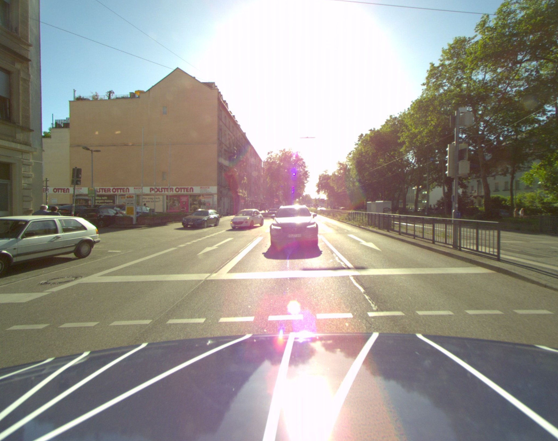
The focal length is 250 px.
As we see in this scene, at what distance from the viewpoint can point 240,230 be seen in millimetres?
19104

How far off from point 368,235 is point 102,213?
737 inches

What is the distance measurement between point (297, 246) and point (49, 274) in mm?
7893

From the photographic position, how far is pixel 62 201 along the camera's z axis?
41941mm

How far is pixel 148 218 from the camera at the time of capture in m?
20.1

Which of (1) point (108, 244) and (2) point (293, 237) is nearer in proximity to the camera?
(2) point (293, 237)

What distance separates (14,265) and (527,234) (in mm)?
21320

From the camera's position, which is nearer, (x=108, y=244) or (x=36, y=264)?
(x=36, y=264)

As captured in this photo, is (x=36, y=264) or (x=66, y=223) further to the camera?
(x=66, y=223)

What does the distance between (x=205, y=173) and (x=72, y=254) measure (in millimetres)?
30499

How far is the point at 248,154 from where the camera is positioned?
61.0 m

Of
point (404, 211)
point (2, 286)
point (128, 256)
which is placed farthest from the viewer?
point (404, 211)

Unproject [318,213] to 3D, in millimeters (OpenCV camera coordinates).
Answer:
(7534, -1377, 46202)

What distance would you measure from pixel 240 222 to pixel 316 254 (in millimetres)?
11350

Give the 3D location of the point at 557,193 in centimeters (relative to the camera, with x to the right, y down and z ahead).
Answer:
(4005, -392, 3293)

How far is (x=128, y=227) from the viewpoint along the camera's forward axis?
1843 centimetres

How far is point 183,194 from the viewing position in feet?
125

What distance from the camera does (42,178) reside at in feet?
38.2

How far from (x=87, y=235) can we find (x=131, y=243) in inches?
158

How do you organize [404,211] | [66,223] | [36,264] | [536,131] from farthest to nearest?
[404,211] → [536,131] → [66,223] → [36,264]

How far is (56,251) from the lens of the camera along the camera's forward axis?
770cm

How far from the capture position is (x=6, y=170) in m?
10.4

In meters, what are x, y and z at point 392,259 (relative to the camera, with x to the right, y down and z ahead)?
(3.49, 1.18, 7.43)
